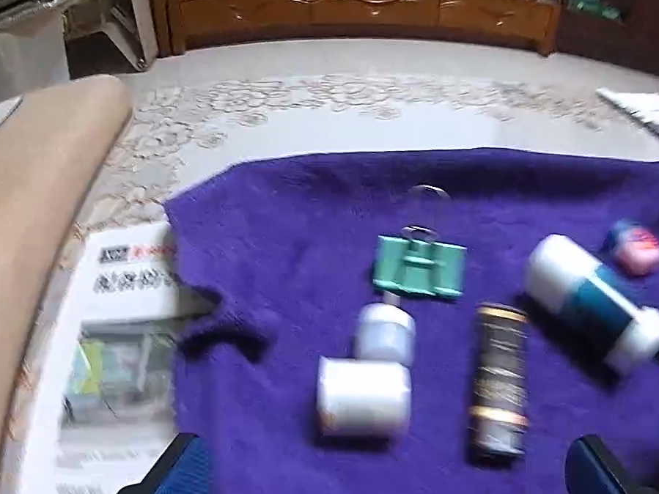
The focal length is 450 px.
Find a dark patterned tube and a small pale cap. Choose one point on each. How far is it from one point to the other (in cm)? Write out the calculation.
Dark patterned tube: pixel (499, 384), depth ≈ 18.8 cm
Small pale cap: pixel (387, 330), depth ≈ 18.7 cm
Difference in the image plane ≈ 5.3 cm
Depth difference = 18.8 − 18.7 = 0.1 cm
Straight-line distance = √(difference in the image plane² + depth difference²) = √(5.3² + 0.1²) = 5.3 cm
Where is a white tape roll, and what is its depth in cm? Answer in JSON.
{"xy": [363, 407], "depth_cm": 16.1}
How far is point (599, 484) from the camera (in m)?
0.086
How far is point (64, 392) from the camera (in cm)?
17.7
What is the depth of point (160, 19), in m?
1.406
